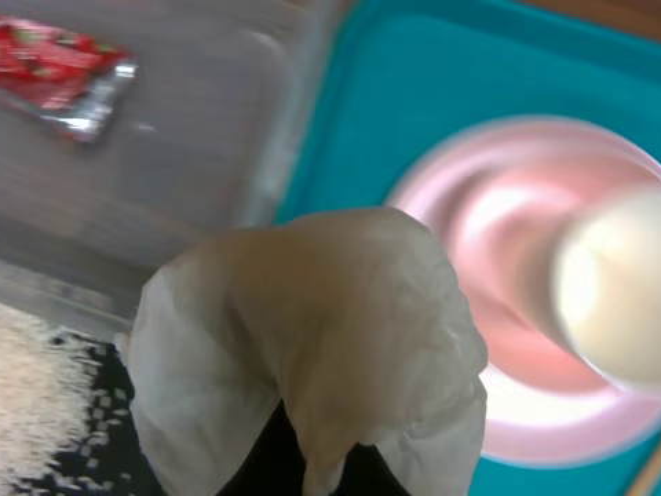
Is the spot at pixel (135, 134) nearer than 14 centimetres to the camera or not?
No.

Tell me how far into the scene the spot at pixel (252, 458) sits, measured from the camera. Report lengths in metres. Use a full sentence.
The spot at pixel (252, 458) sits 0.063 metres from the camera.

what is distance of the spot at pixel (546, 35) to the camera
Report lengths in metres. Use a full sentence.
The spot at pixel (546, 35) has a depth from the camera of 0.258 metres.

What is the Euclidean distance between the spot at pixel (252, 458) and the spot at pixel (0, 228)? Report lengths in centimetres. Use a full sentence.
Measured point to point, the spot at pixel (252, 458) and the spot at pixel (0, 228) are 27.8 centimetres apart.

